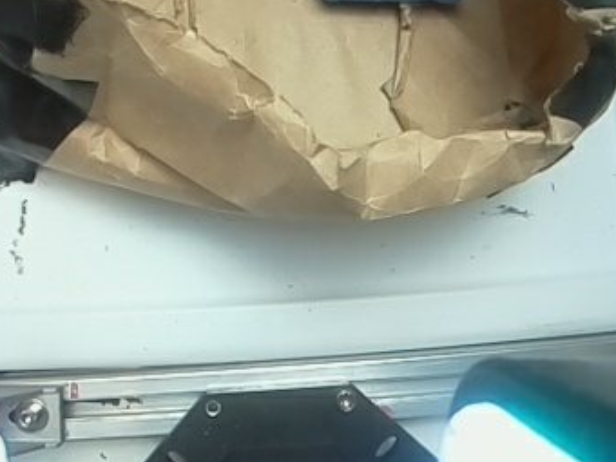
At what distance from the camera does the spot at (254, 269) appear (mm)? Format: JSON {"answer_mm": 297}
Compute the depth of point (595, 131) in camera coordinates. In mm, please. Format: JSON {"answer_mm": 327}
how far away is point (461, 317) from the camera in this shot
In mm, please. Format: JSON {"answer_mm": 312}
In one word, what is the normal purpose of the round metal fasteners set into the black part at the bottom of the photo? Fastening
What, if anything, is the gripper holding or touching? Nothing that can be seen
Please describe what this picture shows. The picture shows a crumpled, open brown paper bag or wrapping on a white surface, with a metal rail, a black bolted part and a teal object along the bottom edge.
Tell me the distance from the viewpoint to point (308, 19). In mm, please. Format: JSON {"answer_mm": 304}
